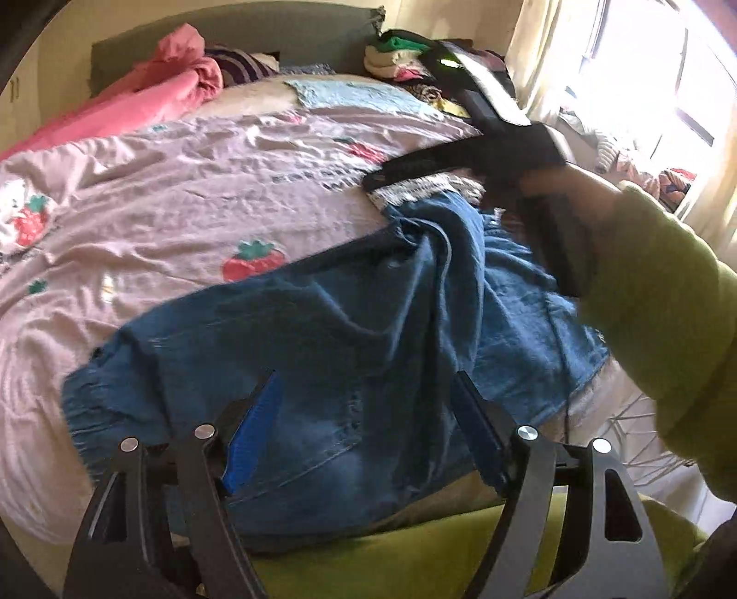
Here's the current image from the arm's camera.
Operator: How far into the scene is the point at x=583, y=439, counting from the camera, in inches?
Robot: Around 7.8 in
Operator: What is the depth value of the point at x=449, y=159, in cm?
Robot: Around 15.5 cm
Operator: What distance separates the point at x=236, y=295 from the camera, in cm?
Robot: Around 17.0 cm
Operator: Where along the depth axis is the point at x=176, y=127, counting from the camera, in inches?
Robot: Around 15.4 in
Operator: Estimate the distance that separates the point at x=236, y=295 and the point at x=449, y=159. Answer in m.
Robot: Around 0.161 m
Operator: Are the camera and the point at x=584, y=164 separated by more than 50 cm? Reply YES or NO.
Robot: YES
